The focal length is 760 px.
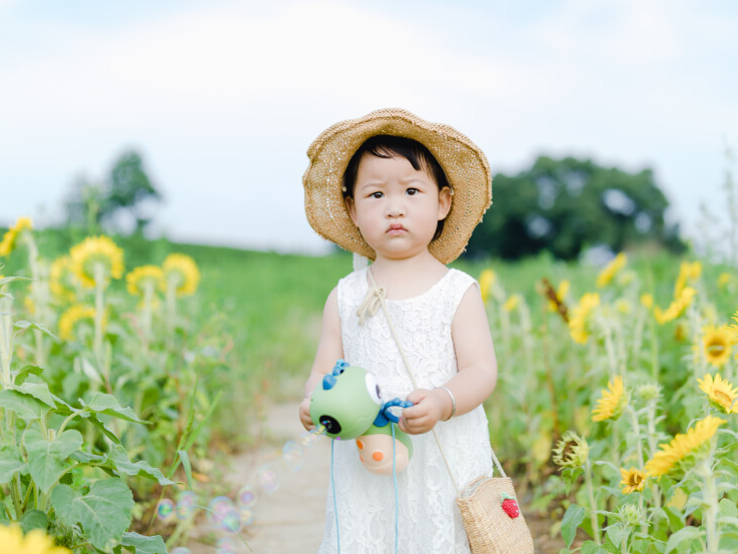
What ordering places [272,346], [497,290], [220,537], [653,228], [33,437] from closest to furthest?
1. [33,437]
2. [220,537]
3. [497,290]
4. [272,346]
5. [653,228]

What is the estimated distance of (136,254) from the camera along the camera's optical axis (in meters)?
6.98

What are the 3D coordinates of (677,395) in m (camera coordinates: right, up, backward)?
(1.11, -0.43, -2.69)

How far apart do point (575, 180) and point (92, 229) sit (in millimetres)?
36905

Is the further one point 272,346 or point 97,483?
point 272,346

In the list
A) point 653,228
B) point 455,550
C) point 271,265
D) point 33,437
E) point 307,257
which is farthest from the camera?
point 653,228

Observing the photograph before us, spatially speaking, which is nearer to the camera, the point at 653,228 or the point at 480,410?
the point at 480,410

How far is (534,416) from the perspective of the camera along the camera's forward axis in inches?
131

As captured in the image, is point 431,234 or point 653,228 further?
point 653,228

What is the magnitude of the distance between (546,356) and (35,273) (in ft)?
6.92

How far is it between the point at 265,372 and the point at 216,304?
640 mm

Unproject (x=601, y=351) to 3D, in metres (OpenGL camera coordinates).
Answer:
(1.03, -0.33, -3.32)

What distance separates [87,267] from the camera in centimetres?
300

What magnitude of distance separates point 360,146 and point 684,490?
1.26 m

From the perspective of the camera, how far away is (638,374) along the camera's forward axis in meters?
2.86

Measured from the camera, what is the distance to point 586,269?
750 cm

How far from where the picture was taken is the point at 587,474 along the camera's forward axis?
6.67 feet

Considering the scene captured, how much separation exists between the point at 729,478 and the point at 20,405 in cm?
170

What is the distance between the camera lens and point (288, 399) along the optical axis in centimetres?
595

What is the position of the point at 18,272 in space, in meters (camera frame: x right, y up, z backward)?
(-1.91, 0.02, -4.21)

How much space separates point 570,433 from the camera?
1.93 m

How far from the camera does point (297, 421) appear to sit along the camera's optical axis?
5.07 meters

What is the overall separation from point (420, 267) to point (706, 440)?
954 millimetres
